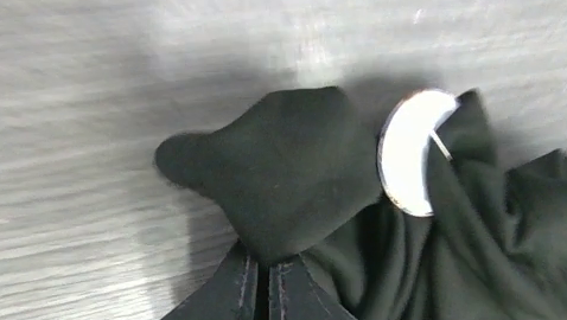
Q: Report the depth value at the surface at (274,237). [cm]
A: 12.9 centimeters
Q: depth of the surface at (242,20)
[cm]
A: 16.8 centimeters
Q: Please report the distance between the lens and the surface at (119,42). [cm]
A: 15.6 centimeters
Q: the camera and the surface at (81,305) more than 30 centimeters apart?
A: No
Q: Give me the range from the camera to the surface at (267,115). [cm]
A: 14.9 centimeters
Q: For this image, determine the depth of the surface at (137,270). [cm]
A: 17.7 centimeters
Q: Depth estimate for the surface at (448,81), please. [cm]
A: 20.4 centimeters
